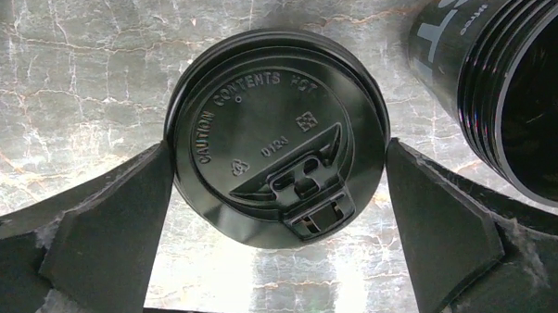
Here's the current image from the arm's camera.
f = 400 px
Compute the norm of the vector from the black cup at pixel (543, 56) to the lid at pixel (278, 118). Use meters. Roughly 0.162 m in a straight line.
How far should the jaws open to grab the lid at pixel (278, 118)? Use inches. About 3.1 in, judging by the image.
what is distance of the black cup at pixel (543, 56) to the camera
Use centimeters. Close to 21.3 cm.
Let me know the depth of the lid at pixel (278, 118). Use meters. Somewhere near 0.141 m.
